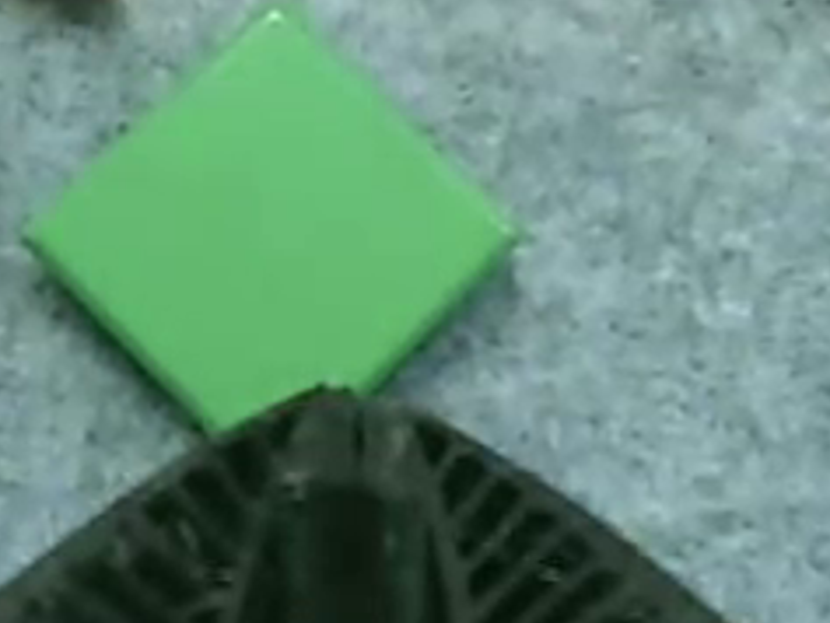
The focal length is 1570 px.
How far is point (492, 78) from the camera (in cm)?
17.0
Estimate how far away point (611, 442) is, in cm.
16.5
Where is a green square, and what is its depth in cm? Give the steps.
Position in the image: (267, 239)
Opposite edges: (144, 364), (397, 112)
Span in pixels = √((397 − 144)² + (364 − 112)²) = 357 px
Real span ≈ 3.5 cm
Distance from the camera = focal length × real span ÷ span in pixels = 1570 × 3.5 ÷ 357 = 15.4 cm
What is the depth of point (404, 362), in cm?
15.8
